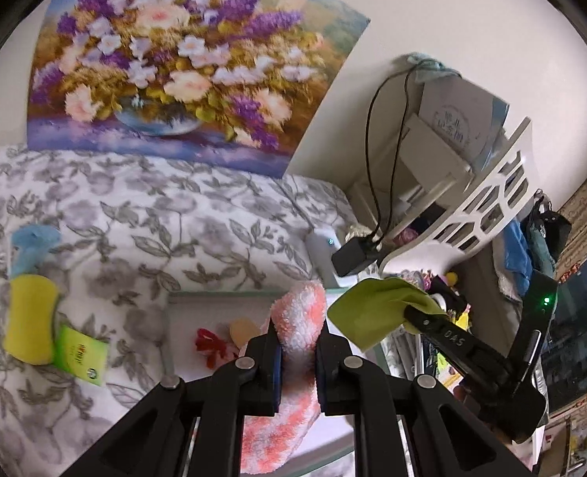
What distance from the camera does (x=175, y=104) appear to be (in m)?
0.327

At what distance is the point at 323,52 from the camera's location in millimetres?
329

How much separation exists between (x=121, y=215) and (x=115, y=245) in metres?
0.049

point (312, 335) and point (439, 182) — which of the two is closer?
point (312, 335)

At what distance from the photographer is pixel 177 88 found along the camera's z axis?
1.008 feet

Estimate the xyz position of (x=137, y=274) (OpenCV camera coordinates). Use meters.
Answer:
(-0.193, 0.041, 0.251)

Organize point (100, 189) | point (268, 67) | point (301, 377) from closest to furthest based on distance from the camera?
point (301, 377), point (100, 189), point (268, 67)

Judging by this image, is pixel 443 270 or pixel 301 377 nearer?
pixel 301 377

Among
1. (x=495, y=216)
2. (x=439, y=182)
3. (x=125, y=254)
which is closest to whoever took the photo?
(x=125, y=254)

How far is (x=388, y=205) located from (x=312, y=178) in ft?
1.120

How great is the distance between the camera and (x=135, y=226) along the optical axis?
0.283 meters

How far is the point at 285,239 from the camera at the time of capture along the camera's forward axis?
407 mm

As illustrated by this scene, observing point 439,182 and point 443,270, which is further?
point 443,270

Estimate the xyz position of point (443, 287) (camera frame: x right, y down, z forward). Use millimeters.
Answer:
(388, 120, 528)

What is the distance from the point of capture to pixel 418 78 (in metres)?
0.372

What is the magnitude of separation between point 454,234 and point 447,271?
18.8 centimetres

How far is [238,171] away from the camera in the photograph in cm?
46.2

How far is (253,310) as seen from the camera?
29.8cm

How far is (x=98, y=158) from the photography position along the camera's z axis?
312mm

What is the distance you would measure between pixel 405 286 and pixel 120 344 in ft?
1.031

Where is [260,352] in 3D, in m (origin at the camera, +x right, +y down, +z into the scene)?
(-0.013, 0.043, 0.083)

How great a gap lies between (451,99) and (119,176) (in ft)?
2.137

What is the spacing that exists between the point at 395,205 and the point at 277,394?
2.758ft
